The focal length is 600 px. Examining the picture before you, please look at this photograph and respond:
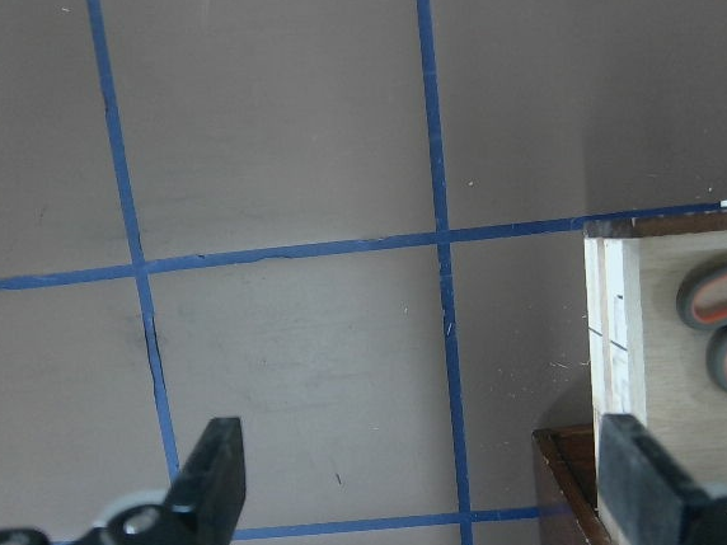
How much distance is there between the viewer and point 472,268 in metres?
0.458

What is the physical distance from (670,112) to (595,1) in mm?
97

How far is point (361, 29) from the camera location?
1.425ft

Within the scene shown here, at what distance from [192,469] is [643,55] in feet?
1.428

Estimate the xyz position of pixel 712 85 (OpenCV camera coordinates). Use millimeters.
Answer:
(254, -136, 426)

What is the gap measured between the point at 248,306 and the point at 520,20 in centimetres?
29.6

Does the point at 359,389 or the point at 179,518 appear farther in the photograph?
the point at 359,389

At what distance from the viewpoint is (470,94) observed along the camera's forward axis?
1.435 feet

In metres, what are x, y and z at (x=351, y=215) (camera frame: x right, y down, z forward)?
(-0.009, -0.044, 0.457)

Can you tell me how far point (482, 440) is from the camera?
48.0cm

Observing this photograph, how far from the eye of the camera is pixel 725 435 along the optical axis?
341 millimetres

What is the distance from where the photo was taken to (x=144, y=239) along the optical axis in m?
0.469

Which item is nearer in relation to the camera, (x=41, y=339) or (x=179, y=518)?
(x=179, y=518)

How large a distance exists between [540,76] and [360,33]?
135mm

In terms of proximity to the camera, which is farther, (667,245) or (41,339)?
(41,339)

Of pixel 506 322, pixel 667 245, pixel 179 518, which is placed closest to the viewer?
pixel 179 518

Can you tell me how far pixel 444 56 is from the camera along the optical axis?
43.4 centimetres

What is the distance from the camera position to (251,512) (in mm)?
503

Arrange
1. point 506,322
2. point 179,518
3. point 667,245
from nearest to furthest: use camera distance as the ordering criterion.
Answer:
point 179,518 < point 667,245 < point 506,322

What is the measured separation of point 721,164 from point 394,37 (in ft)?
0.851

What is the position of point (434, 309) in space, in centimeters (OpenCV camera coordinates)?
(5.5, 2.9, 46.5)

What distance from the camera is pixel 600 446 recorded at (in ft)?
0.470

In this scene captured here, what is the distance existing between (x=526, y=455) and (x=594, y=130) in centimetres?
26.1
